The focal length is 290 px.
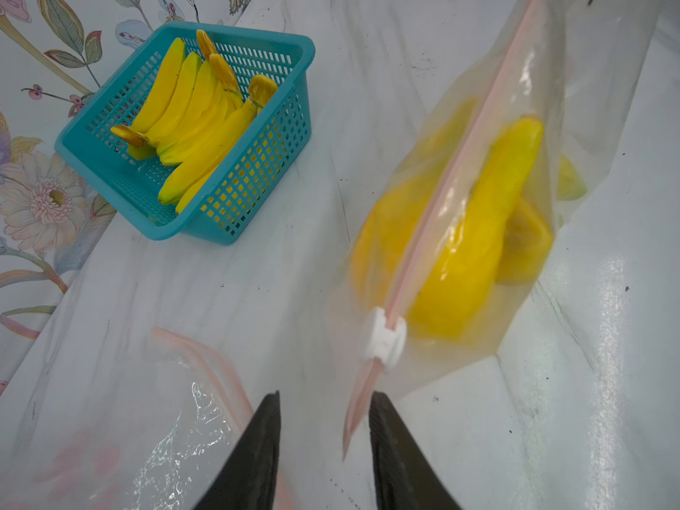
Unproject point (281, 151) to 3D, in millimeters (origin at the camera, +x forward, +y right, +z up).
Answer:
(348, -73, 121)

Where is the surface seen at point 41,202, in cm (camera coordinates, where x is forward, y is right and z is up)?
(39.9, -44.4, 7.3)

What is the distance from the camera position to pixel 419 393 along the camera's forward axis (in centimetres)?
24.6

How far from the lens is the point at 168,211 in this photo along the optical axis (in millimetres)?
361

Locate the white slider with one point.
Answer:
(384, 338)

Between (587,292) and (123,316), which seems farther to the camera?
(123,316)

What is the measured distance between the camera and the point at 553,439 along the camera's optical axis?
0.214 meters

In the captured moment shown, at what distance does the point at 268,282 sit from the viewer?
12.81 inches

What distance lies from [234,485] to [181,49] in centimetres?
54.0

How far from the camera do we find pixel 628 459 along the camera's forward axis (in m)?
0.202

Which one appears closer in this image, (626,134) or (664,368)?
(664,368)

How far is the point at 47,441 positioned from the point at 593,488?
53.1cm

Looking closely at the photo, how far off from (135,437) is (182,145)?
342 millimetres

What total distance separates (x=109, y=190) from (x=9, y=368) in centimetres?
34.1

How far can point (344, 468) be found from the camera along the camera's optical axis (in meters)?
0.240

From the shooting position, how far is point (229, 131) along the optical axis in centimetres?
35.0

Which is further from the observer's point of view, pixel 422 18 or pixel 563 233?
pixel 422 18

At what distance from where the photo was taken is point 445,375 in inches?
9.64
